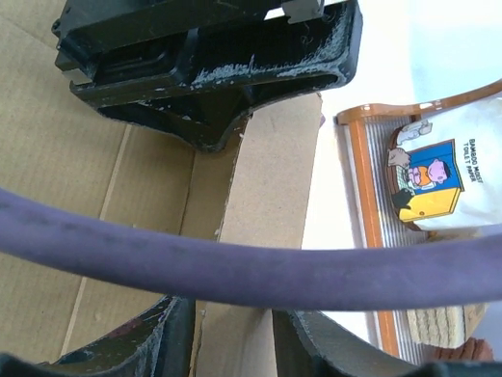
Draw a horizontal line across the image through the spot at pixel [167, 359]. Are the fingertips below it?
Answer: No.
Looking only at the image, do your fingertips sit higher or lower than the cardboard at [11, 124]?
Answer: Lower.
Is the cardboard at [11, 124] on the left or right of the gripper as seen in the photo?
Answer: Left.
